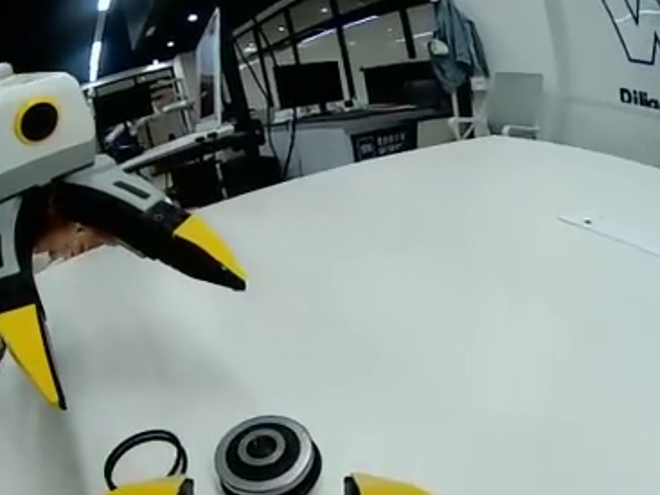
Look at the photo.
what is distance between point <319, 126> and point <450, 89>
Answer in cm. 89.5 cm
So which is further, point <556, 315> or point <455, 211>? point <455, 211>
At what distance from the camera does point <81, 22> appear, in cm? 296.4 cm
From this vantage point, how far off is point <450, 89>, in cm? 219.4 cm
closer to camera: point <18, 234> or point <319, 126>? point <18, 234>
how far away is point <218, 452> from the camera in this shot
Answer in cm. 13.8 cm
